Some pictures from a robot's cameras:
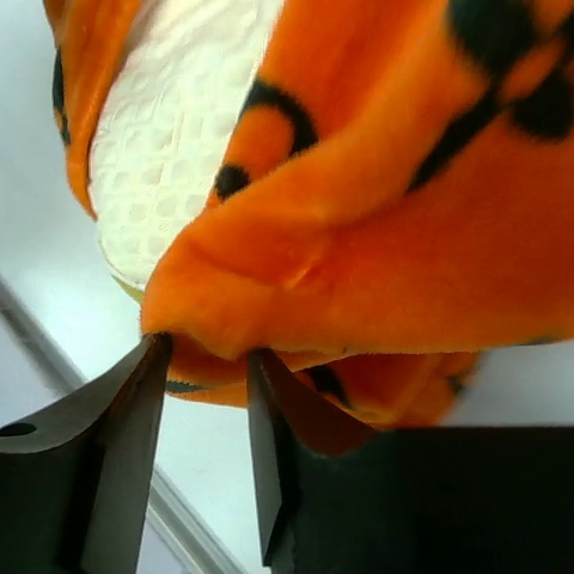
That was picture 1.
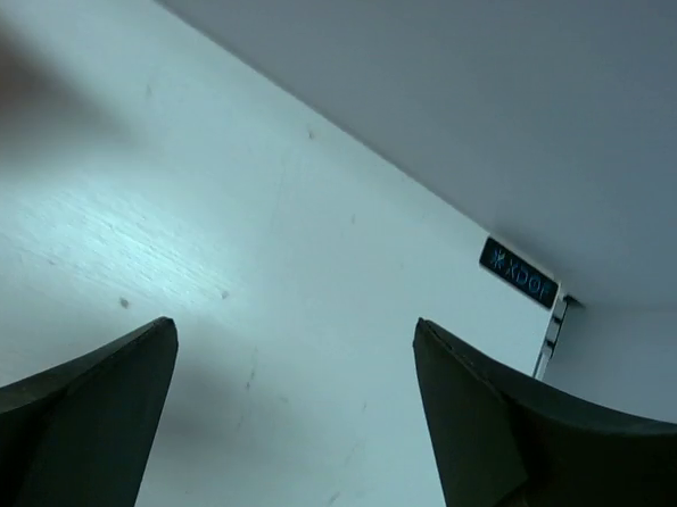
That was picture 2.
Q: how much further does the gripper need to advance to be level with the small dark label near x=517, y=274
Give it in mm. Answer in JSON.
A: {"answer_mm": 223}
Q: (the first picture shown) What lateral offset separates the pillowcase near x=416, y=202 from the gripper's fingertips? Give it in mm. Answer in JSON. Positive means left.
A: {"left_mm": -57}
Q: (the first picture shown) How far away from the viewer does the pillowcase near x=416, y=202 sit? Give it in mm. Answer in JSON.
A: {"answer_mm": 123}
